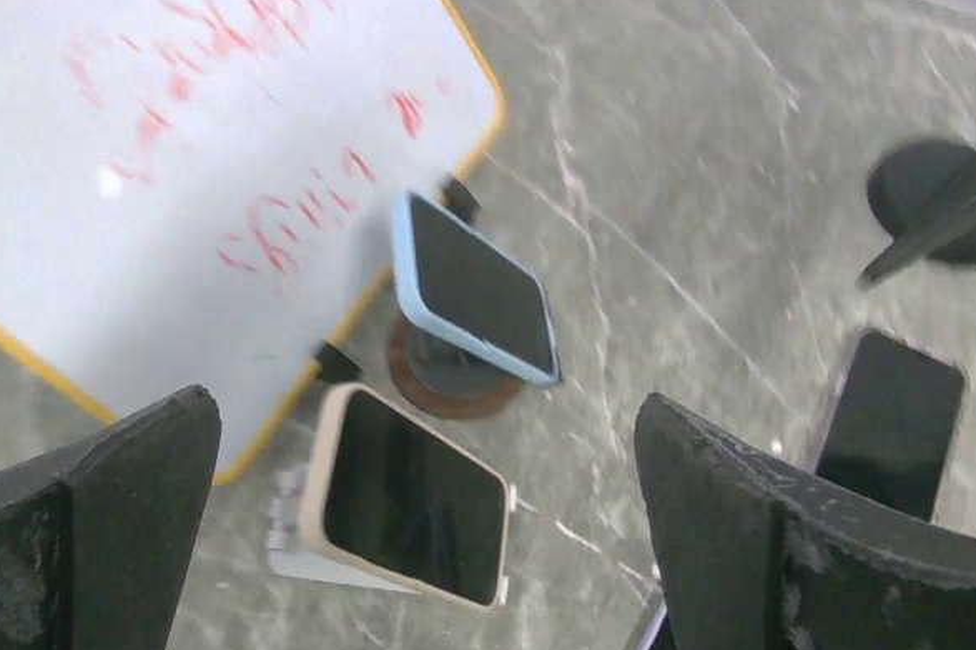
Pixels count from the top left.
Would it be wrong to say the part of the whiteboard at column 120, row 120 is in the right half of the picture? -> yes
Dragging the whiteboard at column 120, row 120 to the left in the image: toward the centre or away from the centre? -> away from the centre
